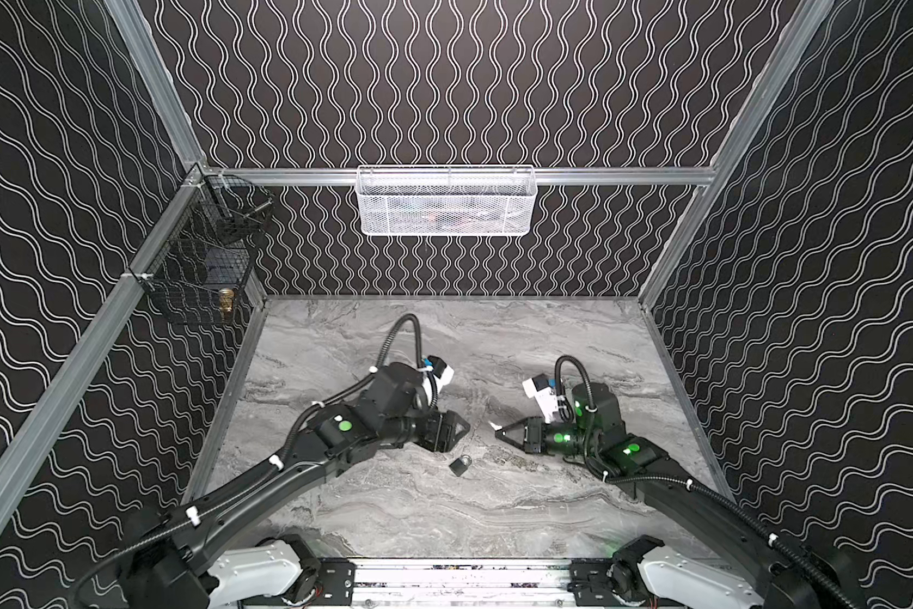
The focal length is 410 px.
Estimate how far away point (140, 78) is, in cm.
76.7
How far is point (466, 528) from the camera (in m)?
0.824
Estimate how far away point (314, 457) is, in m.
0.497
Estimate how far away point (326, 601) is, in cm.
73.3
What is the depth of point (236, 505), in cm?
44.1
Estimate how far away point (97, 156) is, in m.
0.656
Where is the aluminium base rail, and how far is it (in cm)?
(379, 585), 76.9 cm
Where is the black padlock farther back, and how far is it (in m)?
(459, 466), 0.895 m
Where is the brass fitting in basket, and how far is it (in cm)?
(226, 294), 82.6 cm
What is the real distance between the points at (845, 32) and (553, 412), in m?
0.776
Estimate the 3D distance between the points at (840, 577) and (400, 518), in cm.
65.3
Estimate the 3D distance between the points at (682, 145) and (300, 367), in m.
1.051
